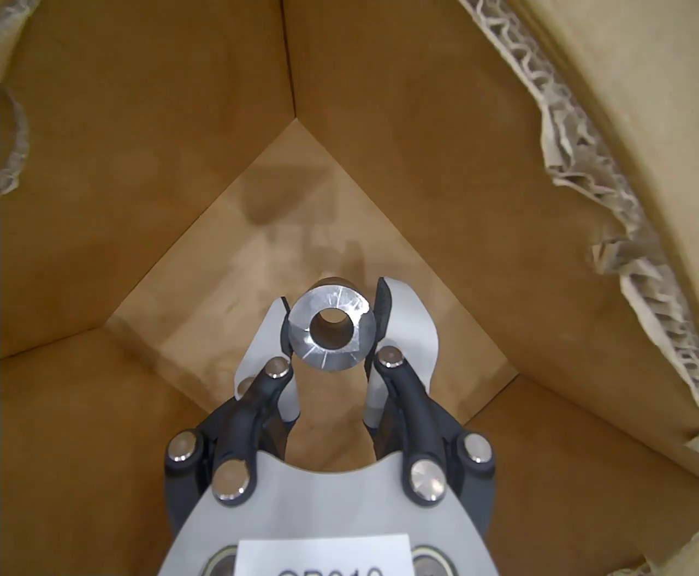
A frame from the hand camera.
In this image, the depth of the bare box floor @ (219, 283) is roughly 21 cm.
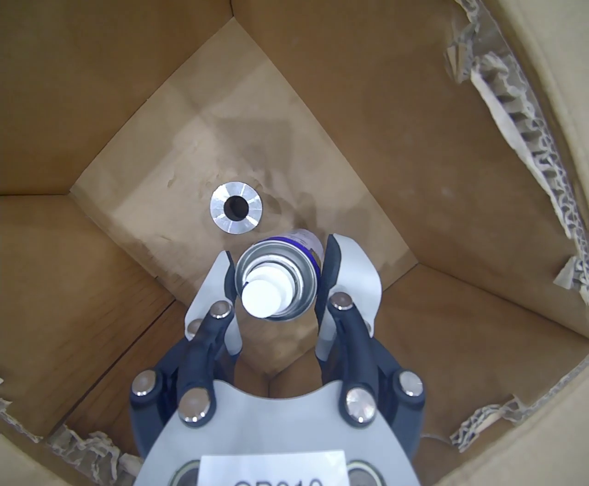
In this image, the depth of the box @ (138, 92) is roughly 17 cm.
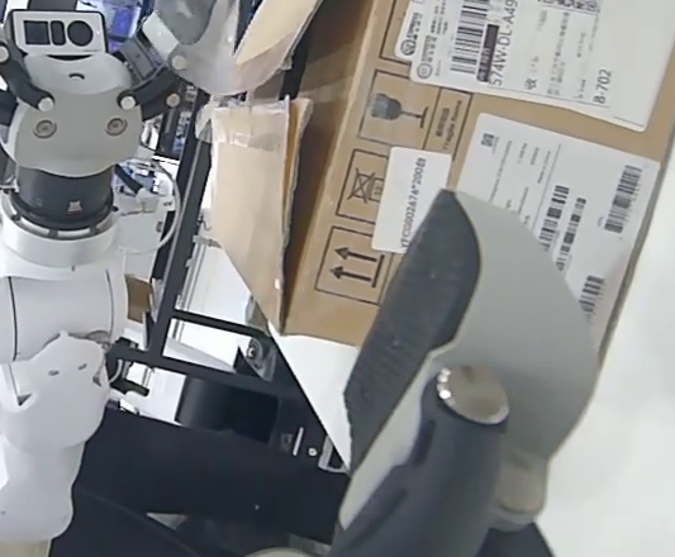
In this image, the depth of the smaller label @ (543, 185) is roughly 34 cm.
